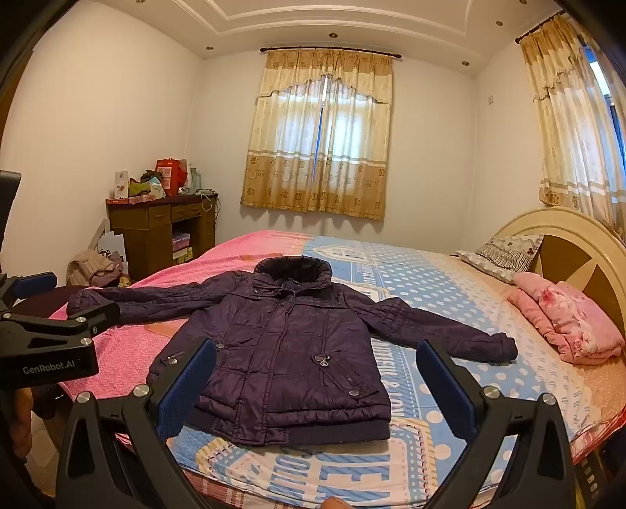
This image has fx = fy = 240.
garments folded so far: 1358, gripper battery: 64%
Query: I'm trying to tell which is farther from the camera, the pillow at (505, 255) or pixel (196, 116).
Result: Measured from the camera, the farther of the pillow at (505, 255) and pixel (196, 116) is pixel (196, 116).
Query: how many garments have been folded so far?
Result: 1358 garments have been folded so far.
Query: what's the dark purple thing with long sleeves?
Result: A padded jacket
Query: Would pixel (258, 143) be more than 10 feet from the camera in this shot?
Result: no
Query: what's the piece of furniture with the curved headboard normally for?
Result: Sleeping on
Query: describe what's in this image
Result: A dark purple jacket is spread out on a bed in a bedroom with curtained windows and a wooden desk in the corner, with black gripper arms in the foreground.
